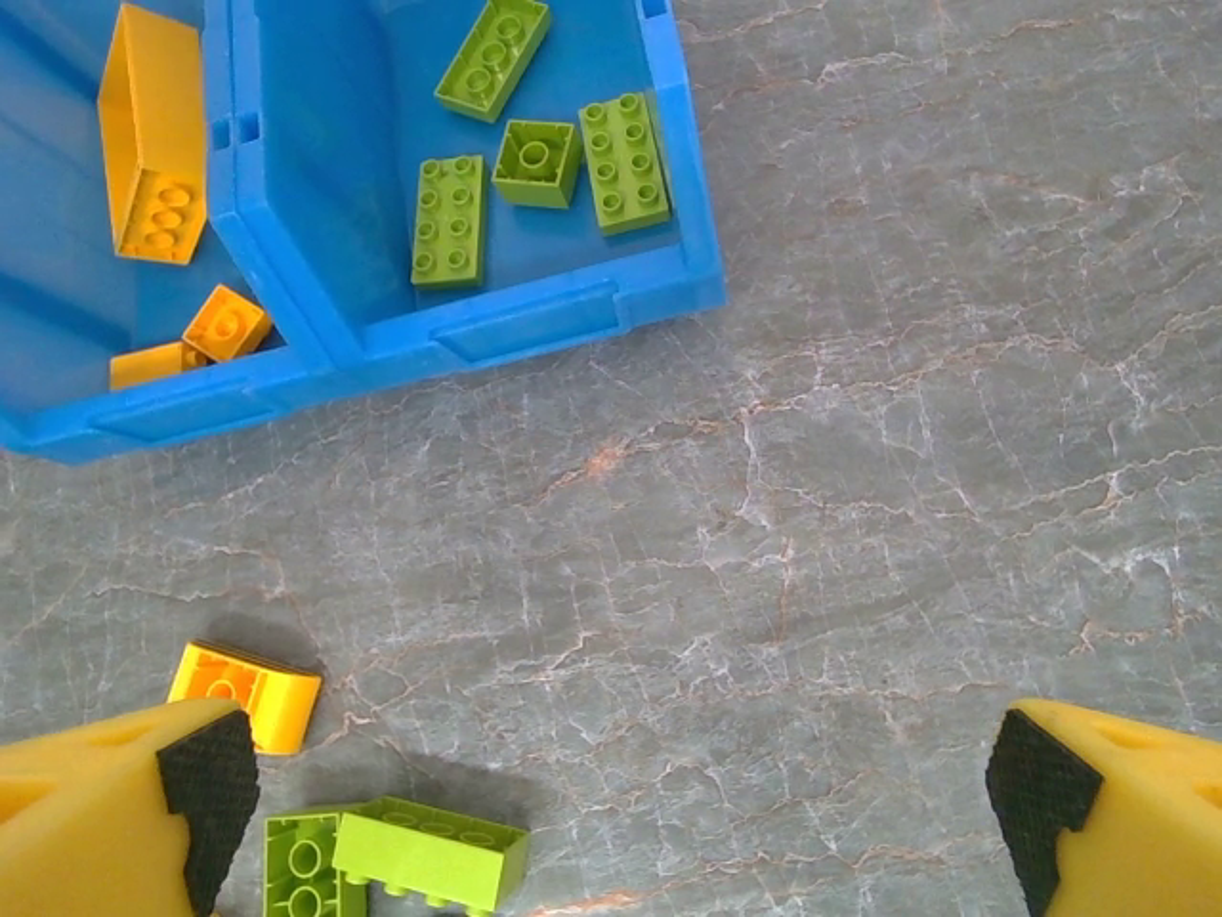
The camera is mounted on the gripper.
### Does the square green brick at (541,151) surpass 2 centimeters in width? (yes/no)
yes

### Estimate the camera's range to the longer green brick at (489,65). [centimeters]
35.9

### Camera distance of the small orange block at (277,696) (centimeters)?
29.9

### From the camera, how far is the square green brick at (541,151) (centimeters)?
33.5

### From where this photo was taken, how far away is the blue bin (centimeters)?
29.8

